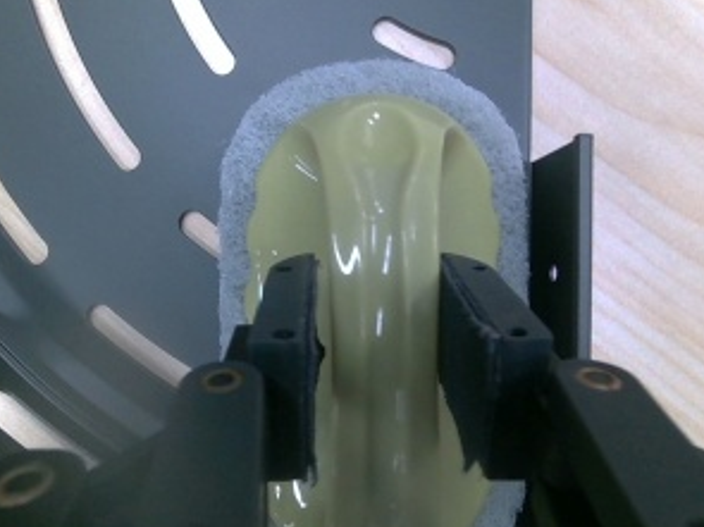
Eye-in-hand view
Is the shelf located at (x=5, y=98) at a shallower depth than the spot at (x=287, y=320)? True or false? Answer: false
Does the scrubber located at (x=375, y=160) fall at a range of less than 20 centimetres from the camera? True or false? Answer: true
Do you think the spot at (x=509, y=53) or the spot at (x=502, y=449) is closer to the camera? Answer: spot at (x=502, y=449)
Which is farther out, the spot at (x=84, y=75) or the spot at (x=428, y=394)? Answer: spot at (x=84, y=75)
